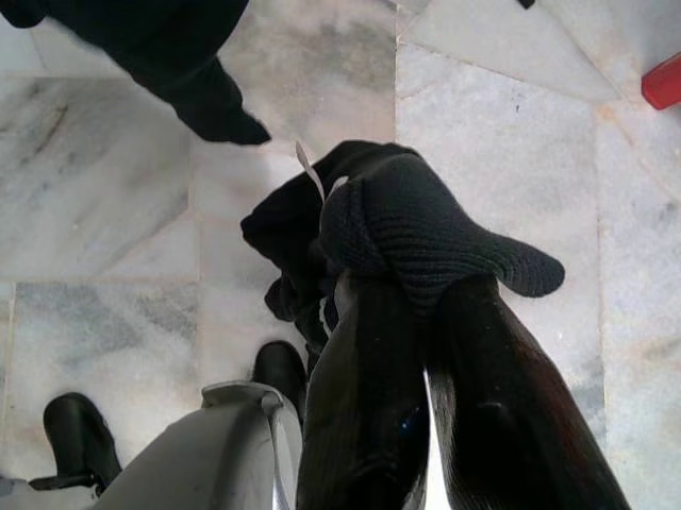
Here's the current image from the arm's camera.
How far off is the black knitted cloth @ (416, 228) from whoever took this picture, in mm? Answer: 78 mm
How far away from the viewer does the point at (98, 408) sit, in mm? Answer: 614 mm
What's the distance from my viewpoint to the marble floor @ (128, 211), in mm? Answer: 647 mm
For this image, determine the depth of the point at (462, 81). (Unit: mm) Answer: 706 mm
How far away from the viewer does the point at (165, 197) sit, in mm? Answer: 652 mm
Determine the distance from the black knitted cloth @ (416, 228) to the marble floor @ (128, 211). (Unit: mm) Answer: 663 mm
Checking: how far is the point at (308, 44) from my camera right now, in mm? Answer: 693 mm
